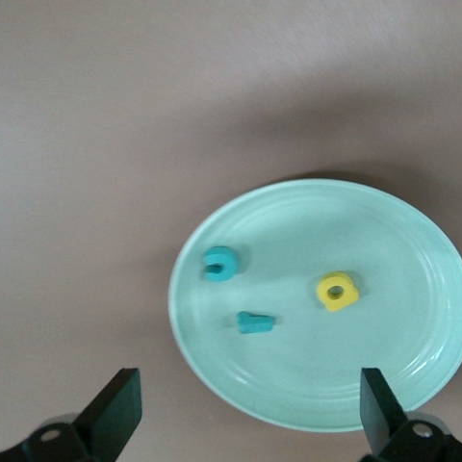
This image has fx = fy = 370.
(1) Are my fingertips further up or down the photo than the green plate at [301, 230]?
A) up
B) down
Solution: B
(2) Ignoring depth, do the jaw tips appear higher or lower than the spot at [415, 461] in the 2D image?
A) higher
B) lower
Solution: A
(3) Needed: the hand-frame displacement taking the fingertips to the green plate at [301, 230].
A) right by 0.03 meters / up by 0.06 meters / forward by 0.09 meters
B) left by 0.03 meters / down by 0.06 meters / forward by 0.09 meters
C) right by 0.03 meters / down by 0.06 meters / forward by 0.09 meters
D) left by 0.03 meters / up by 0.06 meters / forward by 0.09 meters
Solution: A
